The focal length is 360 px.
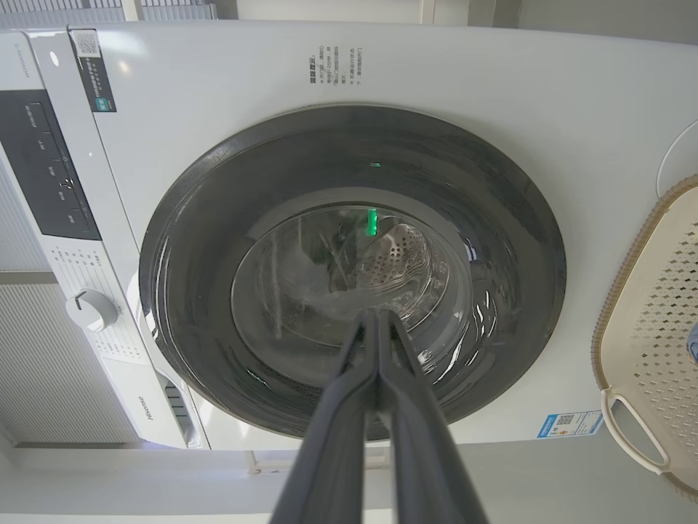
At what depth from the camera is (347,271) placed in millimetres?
465

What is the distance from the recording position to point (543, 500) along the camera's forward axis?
798 millimetres

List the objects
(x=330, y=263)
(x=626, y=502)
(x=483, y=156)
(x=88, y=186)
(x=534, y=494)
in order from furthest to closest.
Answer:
(x=534, y=494) > (x=626, y=502) > (x=330, y=263) > (x=88, y=186) > (x=483, y=156)

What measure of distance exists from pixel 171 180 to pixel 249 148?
0.103m

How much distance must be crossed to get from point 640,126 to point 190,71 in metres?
0.417

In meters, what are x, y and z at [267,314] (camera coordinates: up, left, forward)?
(-0.068, 0.104, 0.468)

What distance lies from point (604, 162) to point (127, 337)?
1.920 feet

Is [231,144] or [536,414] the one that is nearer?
[231,144]

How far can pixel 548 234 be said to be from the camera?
34.1 centimetres

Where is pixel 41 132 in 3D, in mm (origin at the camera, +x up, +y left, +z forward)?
(119, 282, 331)

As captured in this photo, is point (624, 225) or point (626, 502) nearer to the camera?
point (624, 225)

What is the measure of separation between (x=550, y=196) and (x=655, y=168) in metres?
0.112

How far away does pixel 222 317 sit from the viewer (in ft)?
1.401

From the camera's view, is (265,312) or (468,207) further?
(265,312)

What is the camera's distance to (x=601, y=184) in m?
0.356

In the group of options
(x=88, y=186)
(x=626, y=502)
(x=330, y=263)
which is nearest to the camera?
(x=88, y=186)

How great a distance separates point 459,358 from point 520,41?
352 millimetres

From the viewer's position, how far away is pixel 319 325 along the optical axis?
19.86 inches

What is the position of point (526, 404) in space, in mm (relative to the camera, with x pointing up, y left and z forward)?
(-221, -276, 542)

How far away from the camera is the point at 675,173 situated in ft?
1.150

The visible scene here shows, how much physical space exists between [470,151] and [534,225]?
10.1 centimetres

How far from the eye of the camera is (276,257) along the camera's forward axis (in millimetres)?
429

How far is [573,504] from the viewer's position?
689mm
